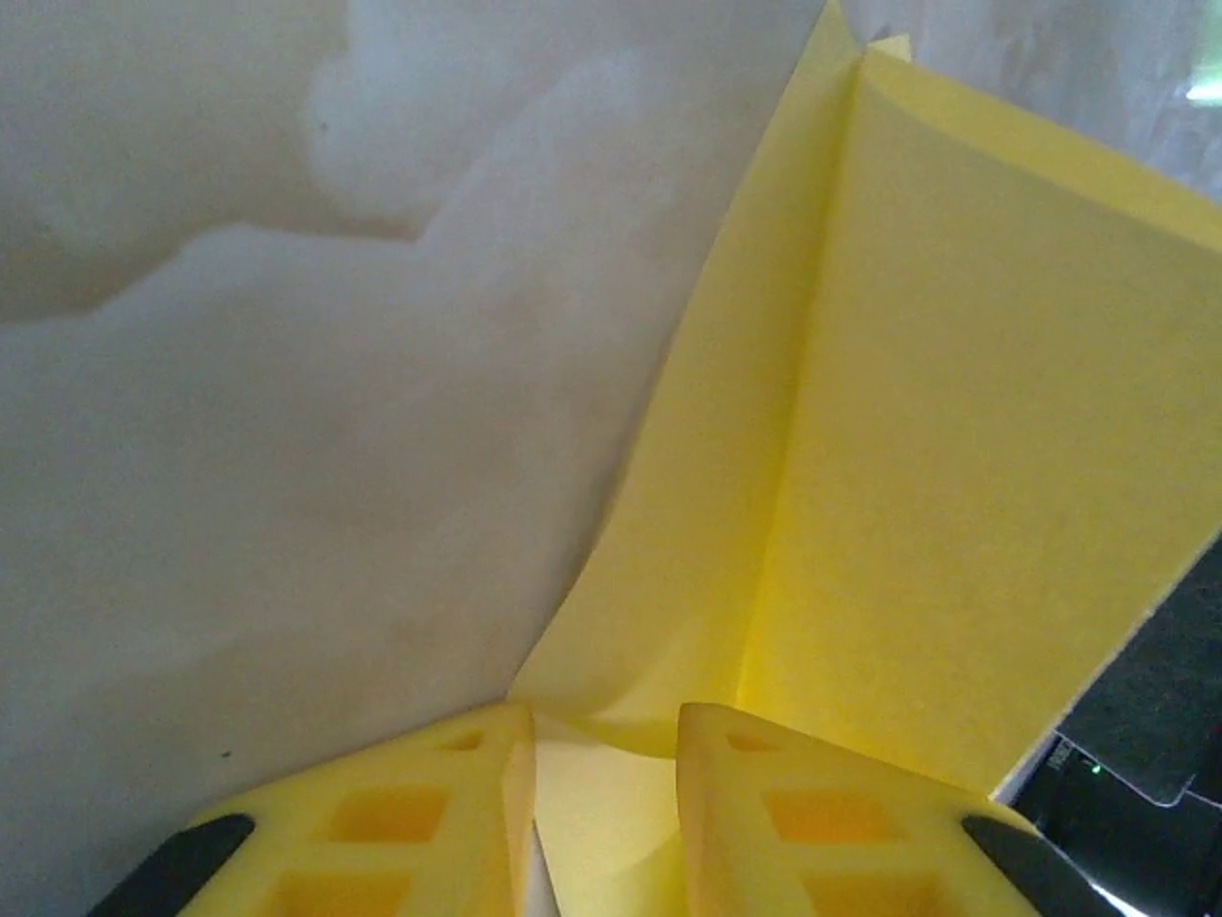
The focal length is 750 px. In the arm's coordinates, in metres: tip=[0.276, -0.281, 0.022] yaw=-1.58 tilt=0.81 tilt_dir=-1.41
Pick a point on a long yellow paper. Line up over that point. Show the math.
Long yellow paper: pixel (927, 463)
Where the gripper would land: (564, 713)
Gap right in the picture ≈ 0.036 m
Gap up in the picture ≈ 0.033 m
Picture right, in the arm's axes = (cos(yaw), sin(yaw)) = (cos(-1.58), sin(-1.58)) = (-0.009, -1.000)
Picture up, in the arm's axes = (-sin(yaw), cos(yaw)) = (1.000, -0.009)
Move = gap right · picture right + gap up · picture up = 0.036 · (-0.009, -1.000) + 0.033 · (1.000, -0.009) = (0.033, -0.036) m
New position = tip + move = (0.276, -0.281) + (0.033, -0.036) = (0.309, -0.317) m
Distance to move = √(0.033² + (-0.036)²) = 0.049 m
Lined up before moving (within 0.02 m)? 0.049 ≥ 0.02, so no
